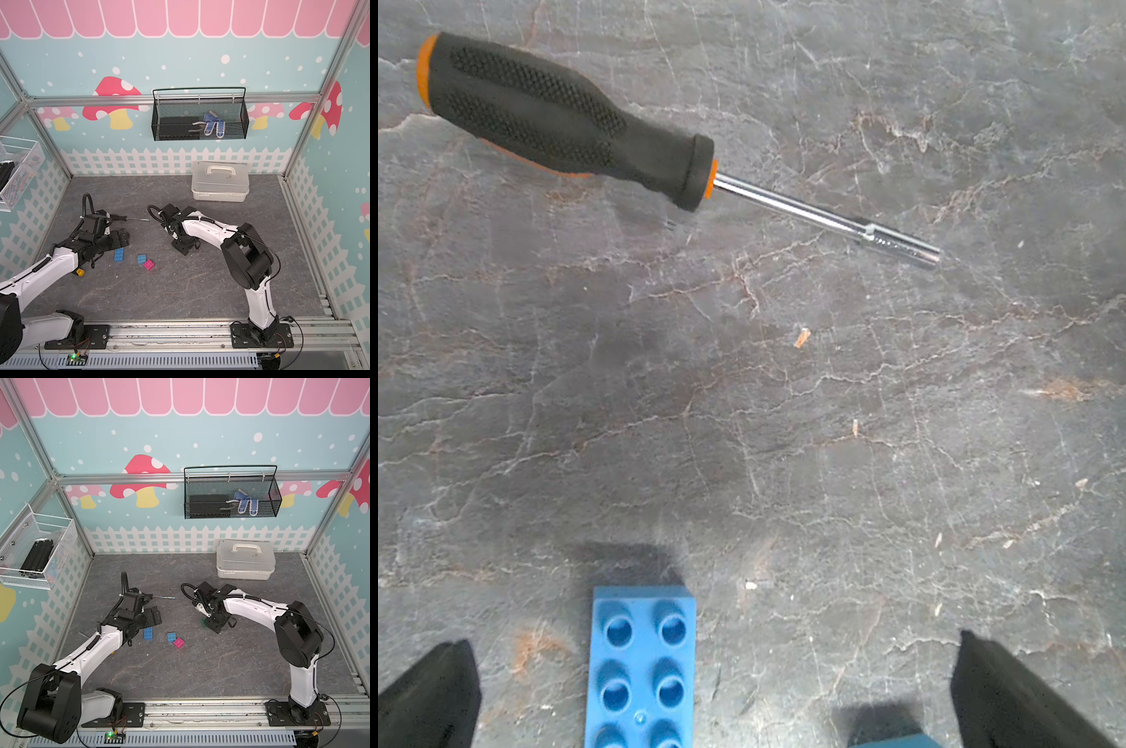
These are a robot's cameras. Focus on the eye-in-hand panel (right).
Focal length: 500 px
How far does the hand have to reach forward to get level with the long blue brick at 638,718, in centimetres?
Around 2.7 centimetres forward.
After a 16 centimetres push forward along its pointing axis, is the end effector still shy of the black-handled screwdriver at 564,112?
no
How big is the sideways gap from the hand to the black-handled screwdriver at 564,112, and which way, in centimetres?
Best guess: 4.4 centimetres left.
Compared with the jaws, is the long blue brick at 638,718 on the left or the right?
Left, that's it.
